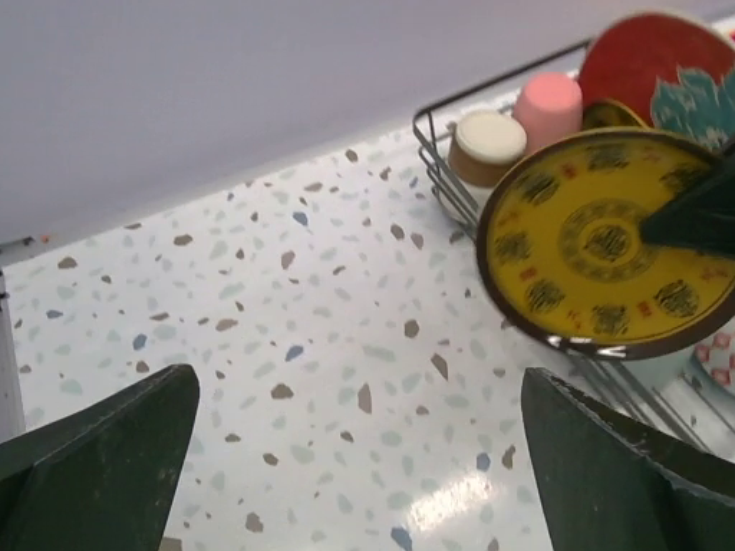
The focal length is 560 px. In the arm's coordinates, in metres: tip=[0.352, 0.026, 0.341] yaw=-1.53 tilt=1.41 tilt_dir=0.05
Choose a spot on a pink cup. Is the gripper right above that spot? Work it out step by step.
Pink cup: pixel (553, 106)
Going straight down, the gripper lands at: (385, 548)
Offset right in the image: about 0.155 m
Offset up in the image: about 0.343 m
Image right, in the arm's axes = (cos(yaw), sin(yaw)) = (cos(-1.53), sin(-1.53)) = (0.041, -0.999)
Image up, in the arm's axes = (-sin(yaw), cos(yaw)) = (0.999, 0.041)
Move = offset right * image right + offset up * image up = 0.155 * (0.041, -0.999) + 0.343 * (0.999, 0.041) = (0.349, -0.141) m
Target = tip + move = (0.352, 0.026) + (0.349, -0.141) = (0.701, -0.115) m
Distance to move = sqrt(0.349^2 + (-0.141)^2) = 0.376 m
Lined up (within 0.02 m)? 0.376 >= 0.02, so no
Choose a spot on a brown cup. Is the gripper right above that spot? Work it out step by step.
Brown cup: pixel (487, 149)
Going straight down, the gripper lands at: (385, 548)
Offset right in the image: about 0.094 m
Offset up in the image: about 0.305 m
Image right, in the arm's axes = (cos(yaw), sin(yaw)) = (cos(-1.53), sin(-1.53)) = (0.041, -0.999)
Image up, in the arm's axes = (-sin(yaw), cos(yaw)) = (0.999, 0.041)
Move = offset right * image right + offset up * image up = 0.094 * (0.041, -0.999) + 0.305 * (0.999, 0.041) = (0.309, -0.081) m
Target = tip + move = (0.352, 0.026) + (0.309, -0.081) = (0.661, -0.055) m
Distance to move = sqrt(0.309^2 + (-0.081)^2) = 0.319 m
Lined up (within 0.02 m)? 0.319 >= 0.02, so no
